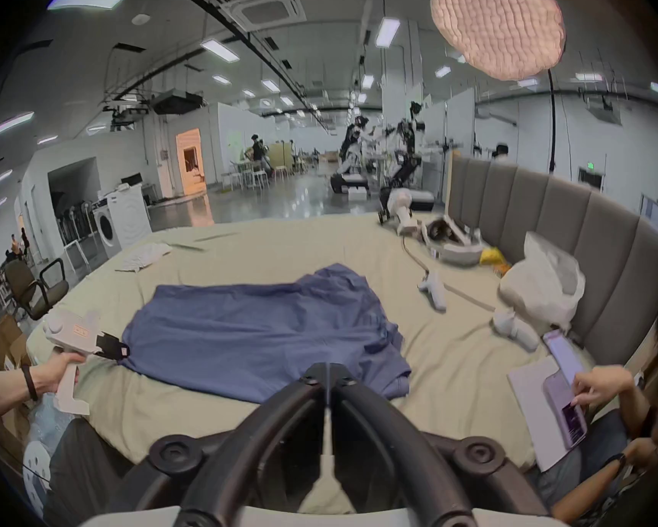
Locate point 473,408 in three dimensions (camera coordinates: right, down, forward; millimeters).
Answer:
(227, 225, 239)

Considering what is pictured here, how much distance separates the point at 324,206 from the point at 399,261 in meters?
2.80

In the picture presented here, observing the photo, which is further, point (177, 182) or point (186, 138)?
point (177, 182)

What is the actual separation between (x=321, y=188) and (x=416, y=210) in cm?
277.5

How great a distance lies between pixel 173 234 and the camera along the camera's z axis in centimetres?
106.3

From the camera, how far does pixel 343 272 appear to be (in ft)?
1.92

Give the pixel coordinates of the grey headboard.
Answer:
(559, 223)

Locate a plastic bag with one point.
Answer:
(542, 283)

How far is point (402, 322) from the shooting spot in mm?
428

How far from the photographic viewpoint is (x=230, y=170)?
6.47m

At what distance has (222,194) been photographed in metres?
5.31

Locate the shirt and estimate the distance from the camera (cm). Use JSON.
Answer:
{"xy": [257, 333], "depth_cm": 41.3}

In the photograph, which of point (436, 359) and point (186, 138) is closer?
point (436, 359)

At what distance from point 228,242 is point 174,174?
26.524 feet

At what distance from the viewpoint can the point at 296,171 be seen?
6.98 metres

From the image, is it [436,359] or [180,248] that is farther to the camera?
[180,248]

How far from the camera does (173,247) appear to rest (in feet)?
2.83

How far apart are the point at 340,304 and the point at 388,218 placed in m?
0.64

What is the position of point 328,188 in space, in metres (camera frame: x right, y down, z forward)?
(-0.006, -1.747, 4.848)

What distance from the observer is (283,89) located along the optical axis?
19.442 feet
